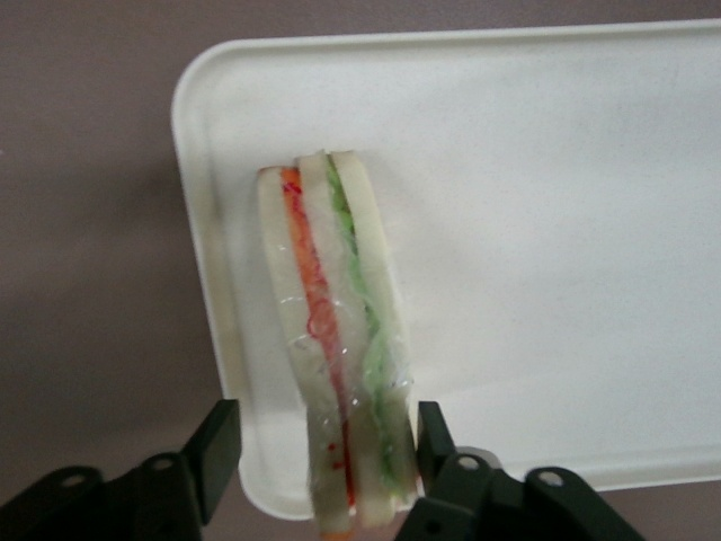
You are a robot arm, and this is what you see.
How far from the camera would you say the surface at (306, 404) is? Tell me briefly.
The camera is 14.6cm from the surface at (306, 404).

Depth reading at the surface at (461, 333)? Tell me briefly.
24.4cm, roughly.

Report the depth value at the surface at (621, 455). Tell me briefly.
The depth is 28.5cm.

